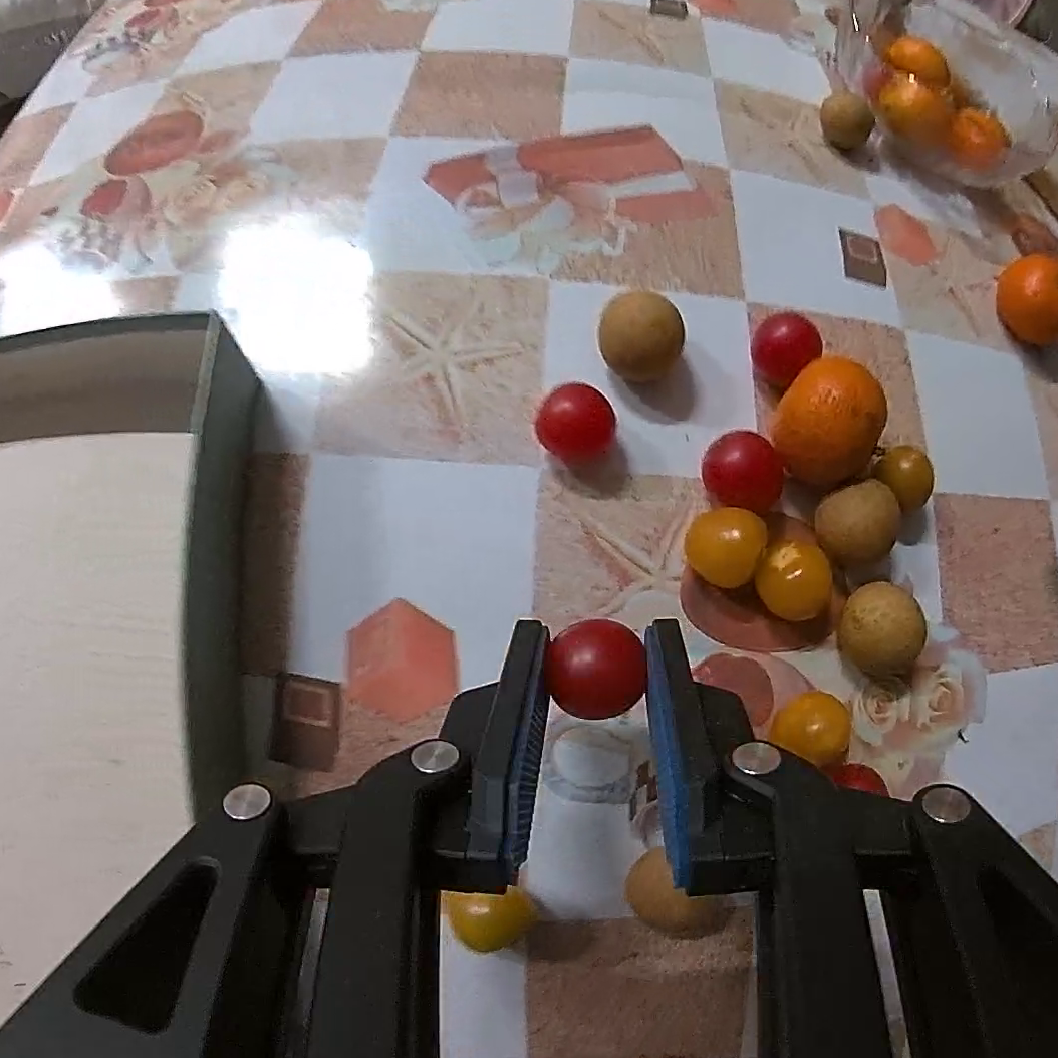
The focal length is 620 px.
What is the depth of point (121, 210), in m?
0.18
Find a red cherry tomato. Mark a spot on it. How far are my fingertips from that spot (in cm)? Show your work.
Where the fingertips would meet: at (597, 641), depth ≈ 13.1 cm
Red cherry tomato: at (594, 666), depth ≈ 11.2 cm
Ahead = object depth − fingertip depth = 11.2 − 13.1 = -1.9 cm
Right of the fingertips ≈ 0.0 cm
Down from the fingertips ≈ 0.0 cm
Straight-line distance = √(ahead² + right² + down²) = √((-1.9)² + 0.0² + 0.0²) = 1.9 cm
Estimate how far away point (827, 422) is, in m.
0.15
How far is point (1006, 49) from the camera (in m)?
0.22
